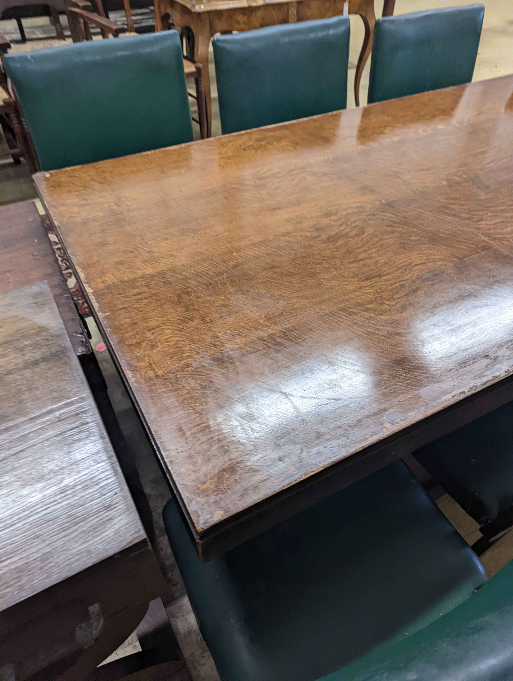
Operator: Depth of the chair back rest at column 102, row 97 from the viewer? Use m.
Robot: Roughly 1.429 m
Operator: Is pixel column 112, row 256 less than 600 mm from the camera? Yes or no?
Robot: No
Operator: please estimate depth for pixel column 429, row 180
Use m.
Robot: Roughly 1.254 m
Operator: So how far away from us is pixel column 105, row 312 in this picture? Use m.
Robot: Roughly 0.946 m
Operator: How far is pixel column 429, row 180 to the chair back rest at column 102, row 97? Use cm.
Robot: Roughly 87.1 cm
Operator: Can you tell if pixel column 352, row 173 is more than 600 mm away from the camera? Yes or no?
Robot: Yes
